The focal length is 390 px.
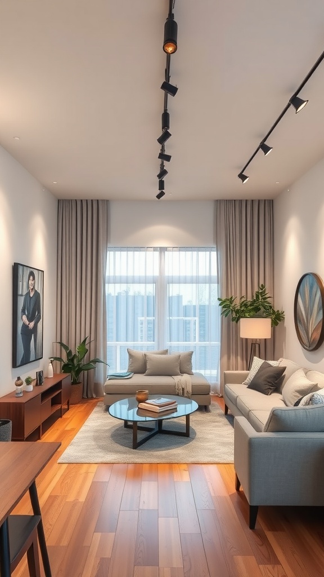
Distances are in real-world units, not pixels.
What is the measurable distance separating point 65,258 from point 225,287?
2560 mm

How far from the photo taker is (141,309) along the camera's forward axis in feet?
20.6

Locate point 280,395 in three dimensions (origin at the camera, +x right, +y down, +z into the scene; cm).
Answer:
(130, 117, 430)

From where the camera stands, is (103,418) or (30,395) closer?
(30,395)

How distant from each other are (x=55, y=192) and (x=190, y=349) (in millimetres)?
3162

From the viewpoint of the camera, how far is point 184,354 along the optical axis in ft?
19.0

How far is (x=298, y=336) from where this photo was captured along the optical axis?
194 inches

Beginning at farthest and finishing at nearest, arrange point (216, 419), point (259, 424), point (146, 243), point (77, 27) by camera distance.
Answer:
point (146, 243), point (216, 419), point (259, 424), point (77, 27)

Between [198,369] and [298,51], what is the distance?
4650mm

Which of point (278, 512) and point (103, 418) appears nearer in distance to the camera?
point (278, 512)

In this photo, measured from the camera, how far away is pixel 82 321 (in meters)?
6.11

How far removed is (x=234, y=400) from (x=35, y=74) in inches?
145

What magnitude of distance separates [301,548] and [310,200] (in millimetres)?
3587

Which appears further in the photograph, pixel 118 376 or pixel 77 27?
pixel 118 376

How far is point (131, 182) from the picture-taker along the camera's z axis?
533 cm

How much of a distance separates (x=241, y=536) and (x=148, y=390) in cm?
282

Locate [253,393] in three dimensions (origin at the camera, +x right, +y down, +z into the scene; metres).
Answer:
(1.03, 1.18, 4.39)

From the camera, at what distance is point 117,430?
4.42 metres

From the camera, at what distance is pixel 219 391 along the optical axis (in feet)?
20.1

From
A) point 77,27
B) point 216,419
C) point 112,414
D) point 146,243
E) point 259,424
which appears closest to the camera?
point 77,27

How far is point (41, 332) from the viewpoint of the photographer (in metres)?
5.27

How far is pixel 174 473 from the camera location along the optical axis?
3367 mm

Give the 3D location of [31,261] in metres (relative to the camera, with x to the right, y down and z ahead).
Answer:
(-1.65, -0.34, 4.94)
